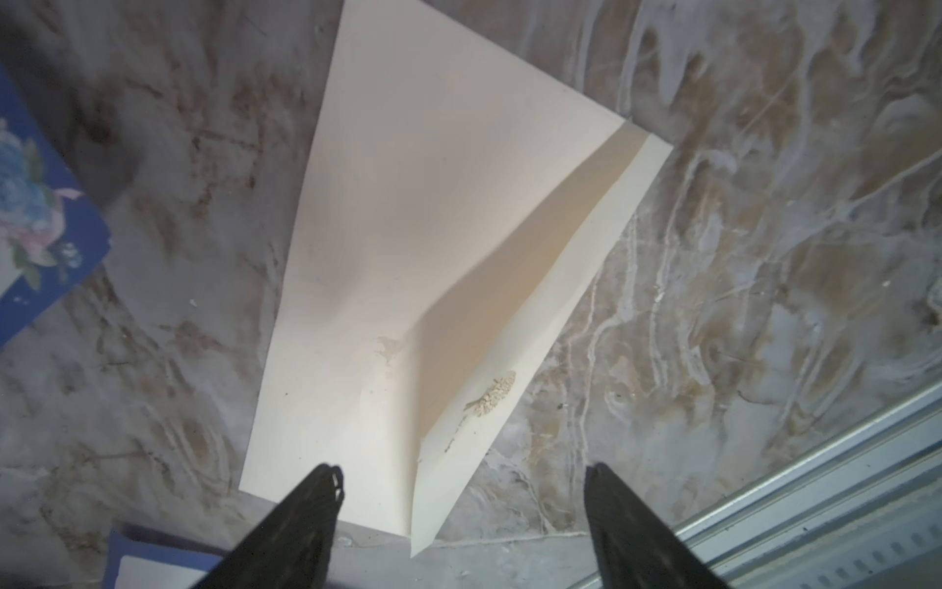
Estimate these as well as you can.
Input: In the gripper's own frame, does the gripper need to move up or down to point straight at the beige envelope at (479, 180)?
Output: Up.
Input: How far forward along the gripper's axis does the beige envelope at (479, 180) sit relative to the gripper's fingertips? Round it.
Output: 6 centimeters.
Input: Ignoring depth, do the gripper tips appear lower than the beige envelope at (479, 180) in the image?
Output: Yes.
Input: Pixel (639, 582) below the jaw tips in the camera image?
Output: Yes.
